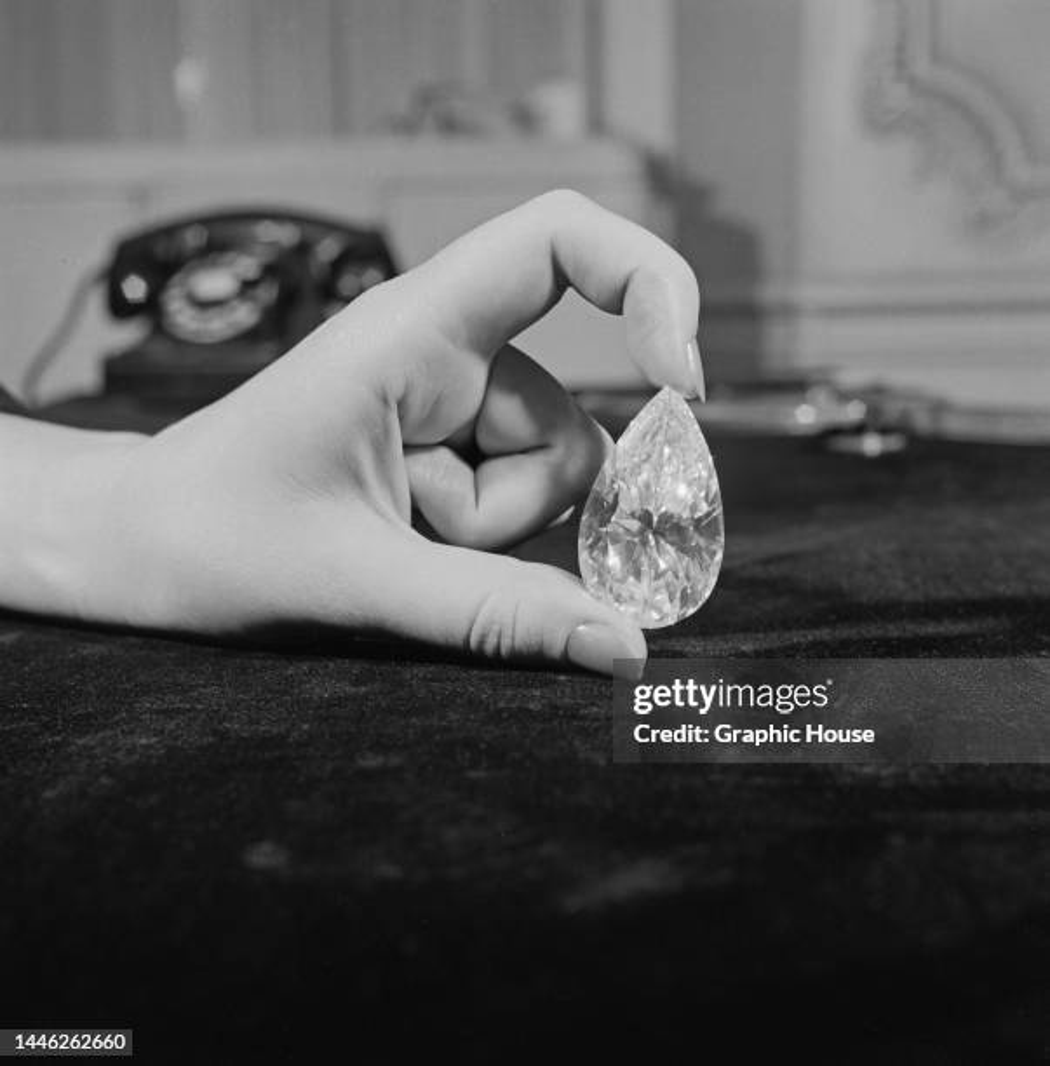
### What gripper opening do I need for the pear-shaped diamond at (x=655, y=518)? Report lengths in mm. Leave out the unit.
25

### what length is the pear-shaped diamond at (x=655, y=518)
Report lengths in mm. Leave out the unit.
43

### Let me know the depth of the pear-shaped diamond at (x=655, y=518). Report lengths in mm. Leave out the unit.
375

